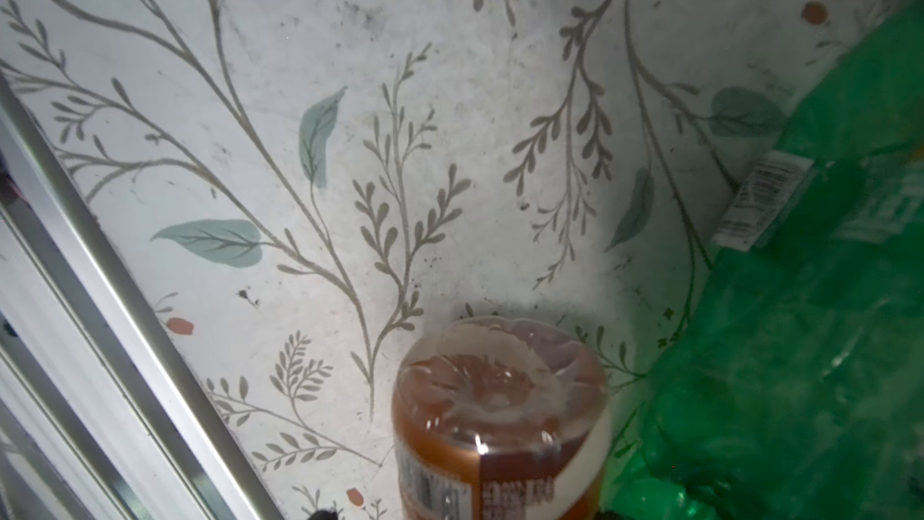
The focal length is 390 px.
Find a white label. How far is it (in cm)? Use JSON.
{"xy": [775, 179], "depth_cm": 11.8}
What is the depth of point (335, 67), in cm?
11.5
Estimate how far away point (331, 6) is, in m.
0.11
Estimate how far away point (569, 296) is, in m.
0.14
